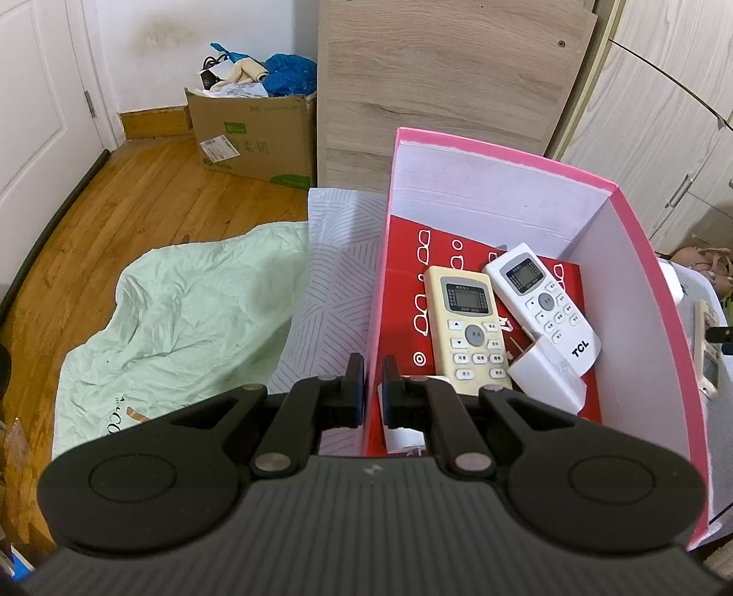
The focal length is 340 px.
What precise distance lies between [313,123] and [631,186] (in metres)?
0.708

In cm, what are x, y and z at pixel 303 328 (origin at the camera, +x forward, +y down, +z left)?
(26.2, 3.3, 5.2)

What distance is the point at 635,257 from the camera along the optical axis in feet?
0.697

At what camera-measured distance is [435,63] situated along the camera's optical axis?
1.555 feet

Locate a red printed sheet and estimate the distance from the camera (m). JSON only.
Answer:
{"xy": [403, 257], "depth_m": 0.263}

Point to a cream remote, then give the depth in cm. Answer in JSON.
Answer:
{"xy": [467, 321], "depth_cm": 23.4}

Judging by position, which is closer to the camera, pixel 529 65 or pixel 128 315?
pixel 529 65

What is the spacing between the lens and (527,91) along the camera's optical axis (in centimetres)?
48.1

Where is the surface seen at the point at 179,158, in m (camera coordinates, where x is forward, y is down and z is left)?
(0.911, -0.400, 0.606)

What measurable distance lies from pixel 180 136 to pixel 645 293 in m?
1.282

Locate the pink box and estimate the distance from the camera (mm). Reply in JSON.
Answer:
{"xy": [641, 257], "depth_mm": 205}

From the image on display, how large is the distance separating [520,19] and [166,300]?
2.621ft

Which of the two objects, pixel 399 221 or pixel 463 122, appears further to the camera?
pixel 463 122

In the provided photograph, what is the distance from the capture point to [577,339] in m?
0.244

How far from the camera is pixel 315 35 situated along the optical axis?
72.0 cm

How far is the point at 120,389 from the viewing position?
1.565 feet

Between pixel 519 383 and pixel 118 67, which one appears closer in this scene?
pixel 519 383

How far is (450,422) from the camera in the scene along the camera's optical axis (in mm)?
74

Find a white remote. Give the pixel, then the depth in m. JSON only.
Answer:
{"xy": [545, 303], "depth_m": 0.256}

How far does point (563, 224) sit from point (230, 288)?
0.581 meters

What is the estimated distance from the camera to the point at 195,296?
2.020 feet
